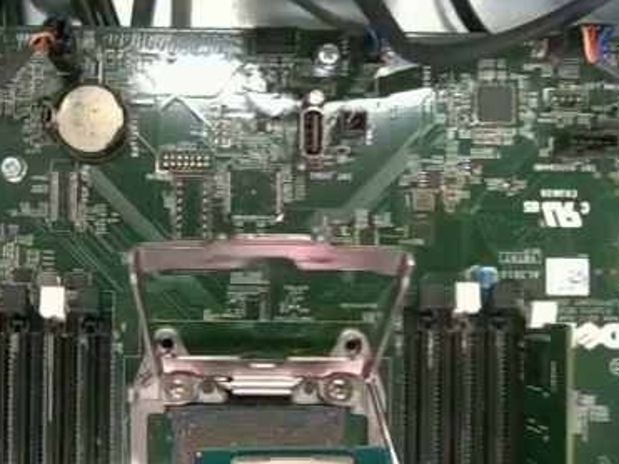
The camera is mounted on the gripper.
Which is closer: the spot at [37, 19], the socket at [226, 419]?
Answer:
the socket at [226, 419]
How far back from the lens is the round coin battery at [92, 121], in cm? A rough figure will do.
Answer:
roughly 19 centimeters
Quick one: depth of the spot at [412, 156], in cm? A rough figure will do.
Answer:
roughly 21 centimeters
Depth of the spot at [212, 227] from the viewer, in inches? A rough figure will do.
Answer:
roughly 8 inches
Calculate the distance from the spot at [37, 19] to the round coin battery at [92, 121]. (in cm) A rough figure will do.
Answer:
roughly 5 centimeters
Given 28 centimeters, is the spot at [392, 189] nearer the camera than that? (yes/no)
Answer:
yes
